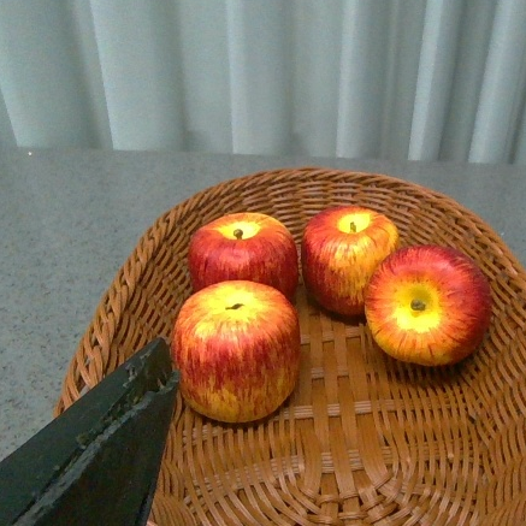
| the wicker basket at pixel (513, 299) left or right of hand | Right |
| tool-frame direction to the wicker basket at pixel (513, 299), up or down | Down |
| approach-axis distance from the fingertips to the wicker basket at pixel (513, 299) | 15.1 centimeters |
